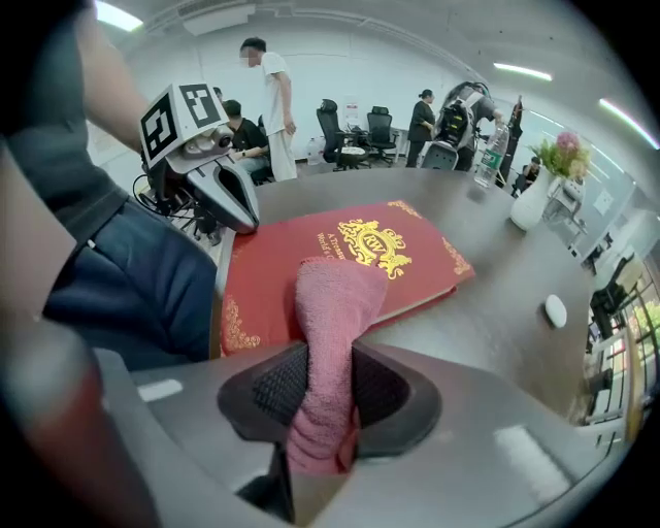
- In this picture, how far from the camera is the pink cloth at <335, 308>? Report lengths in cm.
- 10.3 cm
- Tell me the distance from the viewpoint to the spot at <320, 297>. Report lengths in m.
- 0.110 m
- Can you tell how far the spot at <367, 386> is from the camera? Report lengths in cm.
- 7.6 cm
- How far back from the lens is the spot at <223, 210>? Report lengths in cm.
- 15.3 cm
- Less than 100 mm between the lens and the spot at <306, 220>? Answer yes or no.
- no
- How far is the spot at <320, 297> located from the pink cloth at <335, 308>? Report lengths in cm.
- 1.4 cm
